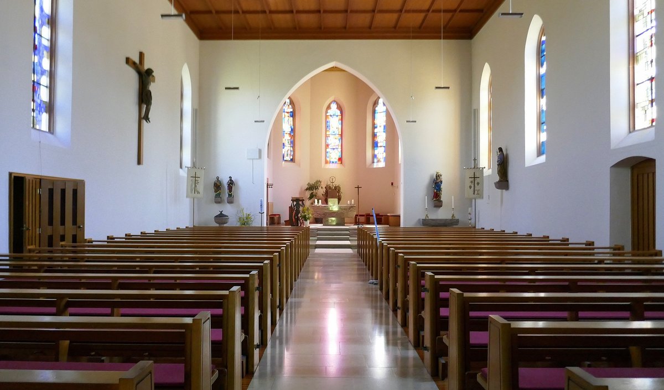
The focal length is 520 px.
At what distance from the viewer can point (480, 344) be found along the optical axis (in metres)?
2.77

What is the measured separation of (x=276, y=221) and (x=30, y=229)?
38.1ft

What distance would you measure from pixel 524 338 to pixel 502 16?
26.4 feet

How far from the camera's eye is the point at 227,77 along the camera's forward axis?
1507 centimetres

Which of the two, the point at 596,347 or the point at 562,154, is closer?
the point at 596,347

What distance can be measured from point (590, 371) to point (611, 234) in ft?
20.7

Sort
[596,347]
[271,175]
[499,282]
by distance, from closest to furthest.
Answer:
[596,347], [499,282], [271,175]

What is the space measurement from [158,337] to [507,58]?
38.2 ft

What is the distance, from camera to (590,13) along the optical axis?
26.1 ft

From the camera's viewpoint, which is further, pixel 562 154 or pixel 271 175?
pixel 271 175

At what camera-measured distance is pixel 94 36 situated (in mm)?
8453

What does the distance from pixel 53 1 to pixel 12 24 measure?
175cm

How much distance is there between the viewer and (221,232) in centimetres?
973

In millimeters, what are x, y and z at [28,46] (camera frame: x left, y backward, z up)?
(3945, -6719, 1928)

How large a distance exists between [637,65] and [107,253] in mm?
7335

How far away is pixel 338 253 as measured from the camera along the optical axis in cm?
1205

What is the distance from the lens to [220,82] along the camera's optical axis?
15.1 metres

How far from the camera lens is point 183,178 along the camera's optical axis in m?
13.7

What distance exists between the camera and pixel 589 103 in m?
8.00

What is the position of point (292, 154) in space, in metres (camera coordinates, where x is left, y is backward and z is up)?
(1.50, -19.89, 1.55)

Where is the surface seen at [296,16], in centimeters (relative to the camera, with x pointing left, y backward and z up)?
(94, -1380, 476)

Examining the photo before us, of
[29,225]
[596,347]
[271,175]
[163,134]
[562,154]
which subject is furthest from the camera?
[271,175]
